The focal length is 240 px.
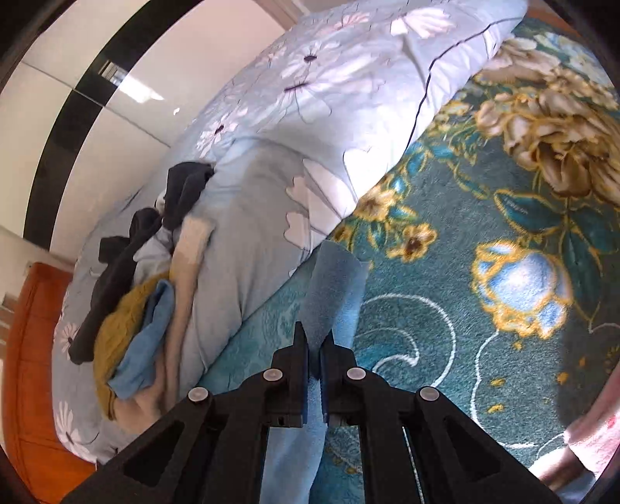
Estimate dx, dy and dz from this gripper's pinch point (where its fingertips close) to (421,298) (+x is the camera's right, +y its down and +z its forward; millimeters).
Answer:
(78, -13, 28)

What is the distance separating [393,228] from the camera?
7.36 inches

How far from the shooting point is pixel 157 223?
14.41 inches

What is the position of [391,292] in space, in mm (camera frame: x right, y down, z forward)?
(61, 20, 173)

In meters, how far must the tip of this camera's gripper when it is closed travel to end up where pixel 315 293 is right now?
0.022

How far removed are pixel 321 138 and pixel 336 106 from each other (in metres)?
0.043

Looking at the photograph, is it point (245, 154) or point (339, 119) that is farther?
point (245, 154)

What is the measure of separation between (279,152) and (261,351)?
0.204 meters

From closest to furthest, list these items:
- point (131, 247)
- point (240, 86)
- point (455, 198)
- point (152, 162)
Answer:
point (455, 198), point (131, 247), point (240, 86), point (152, 162)

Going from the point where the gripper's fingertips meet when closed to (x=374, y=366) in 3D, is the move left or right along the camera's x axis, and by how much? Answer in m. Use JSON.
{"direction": "right", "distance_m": 0.046}

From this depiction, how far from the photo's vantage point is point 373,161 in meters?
0.191

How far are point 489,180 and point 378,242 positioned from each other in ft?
0.372

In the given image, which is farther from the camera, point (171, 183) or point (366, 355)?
point (171, 183)

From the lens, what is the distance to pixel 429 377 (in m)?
0.135

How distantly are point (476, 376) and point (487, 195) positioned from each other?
13.5cm

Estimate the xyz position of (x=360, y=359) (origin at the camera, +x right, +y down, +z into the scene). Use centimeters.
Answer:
(3.8, 7.1, 16.9)

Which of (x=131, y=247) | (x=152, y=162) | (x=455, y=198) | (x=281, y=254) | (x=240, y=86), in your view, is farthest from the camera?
(x=152, y=162)

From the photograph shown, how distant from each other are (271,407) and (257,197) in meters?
0.208

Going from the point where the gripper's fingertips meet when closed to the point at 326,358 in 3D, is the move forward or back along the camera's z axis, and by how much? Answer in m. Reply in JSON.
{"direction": "back", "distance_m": 0.039}

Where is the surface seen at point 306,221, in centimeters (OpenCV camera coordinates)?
(-0.5, -4.1, 21.5)

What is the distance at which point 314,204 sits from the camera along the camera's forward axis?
0.691ft

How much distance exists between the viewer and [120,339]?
0.227 m

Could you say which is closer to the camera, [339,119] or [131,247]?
[339,119]

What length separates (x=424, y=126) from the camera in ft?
0.595

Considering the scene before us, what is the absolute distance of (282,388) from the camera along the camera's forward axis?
7.3 centimetres

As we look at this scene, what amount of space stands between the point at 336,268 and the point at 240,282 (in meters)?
0.139

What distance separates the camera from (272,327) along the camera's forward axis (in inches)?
8.77
